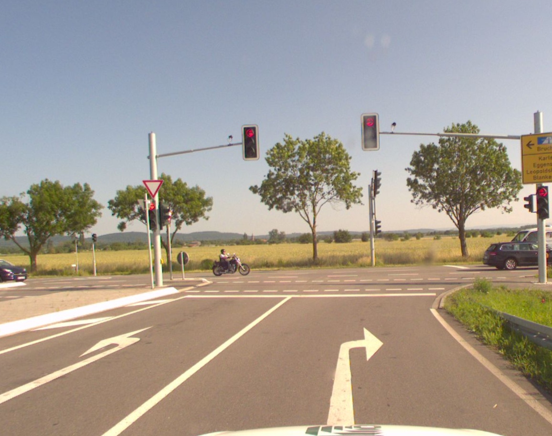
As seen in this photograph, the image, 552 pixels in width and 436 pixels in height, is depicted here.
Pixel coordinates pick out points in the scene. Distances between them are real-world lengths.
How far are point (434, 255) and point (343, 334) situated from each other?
40.0 meters

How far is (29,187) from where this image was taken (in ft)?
173

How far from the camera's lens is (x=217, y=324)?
9.32 meters

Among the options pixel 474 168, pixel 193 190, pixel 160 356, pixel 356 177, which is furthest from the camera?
pixel 193 190

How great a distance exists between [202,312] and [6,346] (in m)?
4.12

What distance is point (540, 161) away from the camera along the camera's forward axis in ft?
50.6

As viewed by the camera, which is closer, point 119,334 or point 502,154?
point 119,334

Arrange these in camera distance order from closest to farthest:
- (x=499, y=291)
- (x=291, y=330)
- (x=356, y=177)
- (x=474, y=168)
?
(x=291, y=330)
(x=499, y=291)
(x=474, y=168)
(x=356, y=177)

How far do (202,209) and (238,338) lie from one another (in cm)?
4075

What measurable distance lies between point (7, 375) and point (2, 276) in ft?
84.3

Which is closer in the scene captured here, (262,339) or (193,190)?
(262,339)

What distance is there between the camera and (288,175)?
141 ft

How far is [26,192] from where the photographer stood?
52909 mm

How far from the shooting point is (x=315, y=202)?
4395cm

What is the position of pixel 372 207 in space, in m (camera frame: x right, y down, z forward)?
(7.47, -0.79, 34.71)

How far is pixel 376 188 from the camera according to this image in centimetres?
2878

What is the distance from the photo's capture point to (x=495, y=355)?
19.0 ft

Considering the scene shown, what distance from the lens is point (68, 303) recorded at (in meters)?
12.8

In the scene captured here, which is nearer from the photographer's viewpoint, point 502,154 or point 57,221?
point 502,154

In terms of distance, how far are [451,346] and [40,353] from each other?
607 centimetres

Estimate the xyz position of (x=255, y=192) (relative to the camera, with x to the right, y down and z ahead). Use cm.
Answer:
(-157, -226, 4286)

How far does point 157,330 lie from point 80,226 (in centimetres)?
4310

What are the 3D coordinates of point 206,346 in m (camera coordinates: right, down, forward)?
(-1.03, 1.95, 7.16)
